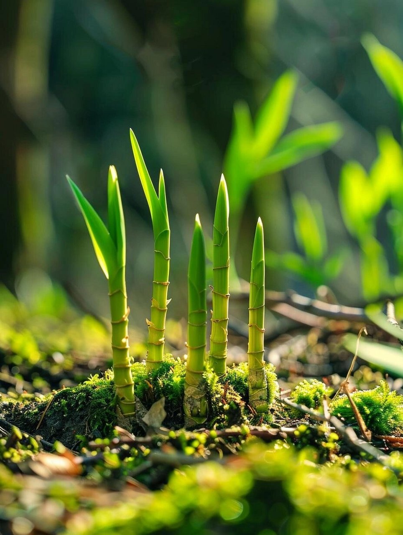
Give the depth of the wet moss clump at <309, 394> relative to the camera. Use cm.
about 40.0 cm

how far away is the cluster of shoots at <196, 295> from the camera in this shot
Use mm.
about 353 mm

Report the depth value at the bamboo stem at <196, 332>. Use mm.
about 358 mm

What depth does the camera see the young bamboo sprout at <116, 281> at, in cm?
about 35.0 cm

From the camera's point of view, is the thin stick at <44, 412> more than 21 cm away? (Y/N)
Y

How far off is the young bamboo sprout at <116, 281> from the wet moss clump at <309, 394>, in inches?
about 5.1 in

